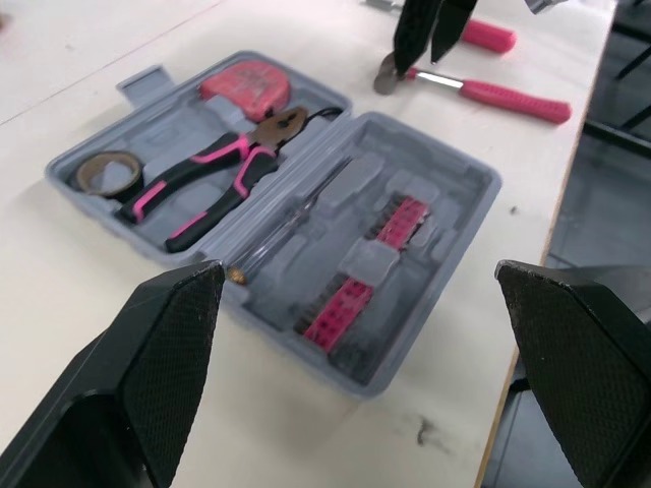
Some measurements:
[request] If the robot must leave behind whichever item appears nearer the top of the photo, which of the tape roll or the pink tape measure does it take?
[reply] the tape roll
[request] If the tape roll is towed to the left on screen, is it being pulled toward the pink tape measure?
[reply] no
[request] Stitching this image onto the left end of a panorama, would the tape roll sit nearer the stitch line than the far edge?
[reply] no
[request] If you spun the picture half a turn, which of the tape roll or the pink tape measure would sit higher in the frame?
[reply] the tape roll
[request] Which way, right or left, is the wrong direction to pan the camera to centre the grey plastic tool case at (173, 124)?
[reply] right
